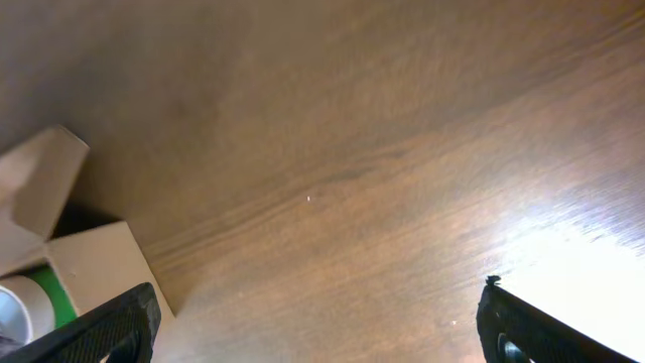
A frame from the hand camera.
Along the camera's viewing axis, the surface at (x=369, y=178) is 33.8 cm out.
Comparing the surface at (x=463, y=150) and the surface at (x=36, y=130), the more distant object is the surface at (x=36, y=130).
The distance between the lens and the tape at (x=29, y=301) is 35.3 cm.
